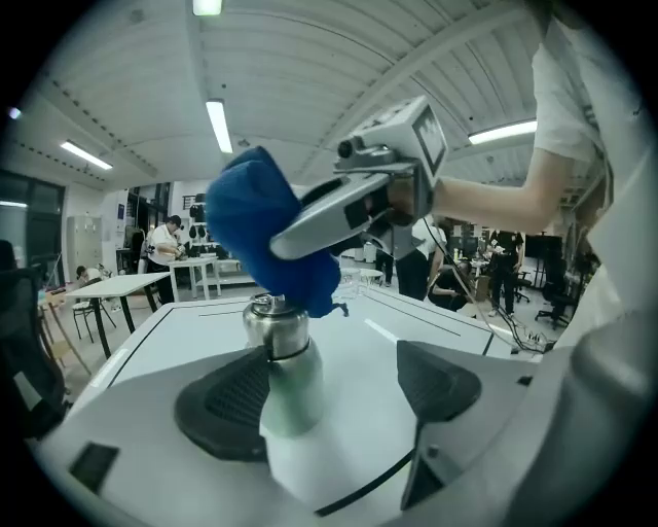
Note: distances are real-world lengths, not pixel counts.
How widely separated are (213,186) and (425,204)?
184mm

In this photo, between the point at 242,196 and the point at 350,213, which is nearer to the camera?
the point at 242,196

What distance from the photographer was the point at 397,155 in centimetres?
12.4

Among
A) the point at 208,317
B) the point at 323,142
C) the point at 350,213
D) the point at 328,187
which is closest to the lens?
the point at 350,213

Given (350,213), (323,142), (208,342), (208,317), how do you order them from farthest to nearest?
(323,142), (208,317), (208,342), (350,213)

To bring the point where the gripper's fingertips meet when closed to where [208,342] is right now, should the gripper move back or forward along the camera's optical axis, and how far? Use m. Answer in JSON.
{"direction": "forward", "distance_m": 0.119}

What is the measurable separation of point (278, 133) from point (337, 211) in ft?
9.88

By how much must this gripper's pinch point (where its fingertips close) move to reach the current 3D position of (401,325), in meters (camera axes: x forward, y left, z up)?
(0.231, -0.160, -0.091)

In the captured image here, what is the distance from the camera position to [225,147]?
1713 millimetres

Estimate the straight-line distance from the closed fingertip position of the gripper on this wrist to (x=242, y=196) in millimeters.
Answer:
125

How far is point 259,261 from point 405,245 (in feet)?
0.53

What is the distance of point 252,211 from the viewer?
0.10m

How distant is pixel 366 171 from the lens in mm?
133

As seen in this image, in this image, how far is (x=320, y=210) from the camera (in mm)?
112

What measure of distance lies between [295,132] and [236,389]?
10.064ft

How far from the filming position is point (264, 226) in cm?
11.0

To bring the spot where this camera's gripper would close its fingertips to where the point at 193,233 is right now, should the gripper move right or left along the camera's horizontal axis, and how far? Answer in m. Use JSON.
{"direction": "left", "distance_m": 2.706}

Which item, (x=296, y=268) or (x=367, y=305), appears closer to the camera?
(x=296, y=268)

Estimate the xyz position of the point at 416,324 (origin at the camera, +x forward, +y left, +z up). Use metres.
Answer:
(0.339, -0.210, -0.145)

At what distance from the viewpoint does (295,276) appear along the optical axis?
134mm

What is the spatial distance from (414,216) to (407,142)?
7.4 cm

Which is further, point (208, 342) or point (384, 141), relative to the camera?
point (208, 342)

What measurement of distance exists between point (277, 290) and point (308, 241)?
0.06 metres

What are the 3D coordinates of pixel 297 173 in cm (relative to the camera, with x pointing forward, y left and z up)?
(350.4, 84.9, 231.7)

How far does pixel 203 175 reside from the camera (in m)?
2.69

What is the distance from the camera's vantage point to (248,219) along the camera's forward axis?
4.05 inches

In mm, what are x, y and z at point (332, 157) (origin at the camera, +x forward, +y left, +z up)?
(2787, -22, 2199)
